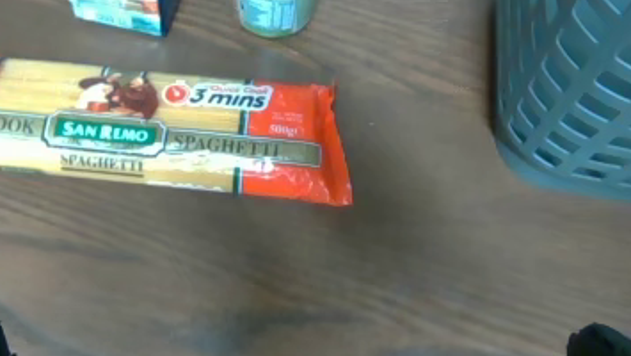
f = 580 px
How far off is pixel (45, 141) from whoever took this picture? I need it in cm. I'd say 36.9 cm.
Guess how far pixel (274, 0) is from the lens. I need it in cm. It's 41.6 cm away.
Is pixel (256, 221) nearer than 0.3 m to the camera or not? no
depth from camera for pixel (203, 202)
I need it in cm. 39.3 cm, roughly.
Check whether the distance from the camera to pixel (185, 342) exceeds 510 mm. no
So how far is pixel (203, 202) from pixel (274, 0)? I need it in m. ~0.155 m
